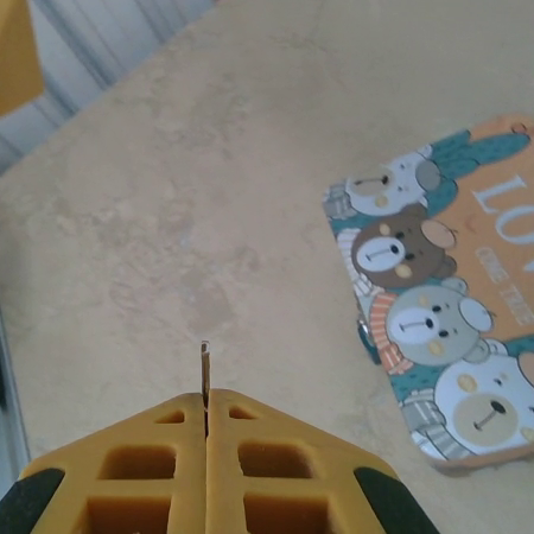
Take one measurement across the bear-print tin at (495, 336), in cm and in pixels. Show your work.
Actual span: about 17.8 cm
Edges: (441, 141), (529, 455)
Span in the image = sqrt((529 - 441)^2 + (455 - 141)^2) = 326 px
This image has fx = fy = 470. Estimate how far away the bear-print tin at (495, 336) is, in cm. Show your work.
Depth = focal length * actual span / span in the image = 470 * 17.8 / 326 = 25.7 cm
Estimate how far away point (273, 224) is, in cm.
40.9
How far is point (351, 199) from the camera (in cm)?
29.7
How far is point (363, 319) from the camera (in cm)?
26.3
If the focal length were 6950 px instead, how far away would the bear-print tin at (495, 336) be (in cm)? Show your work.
Depth = focal length * actual span / span in the image = 6950 * 17.8 / 326 = 379.5 cm
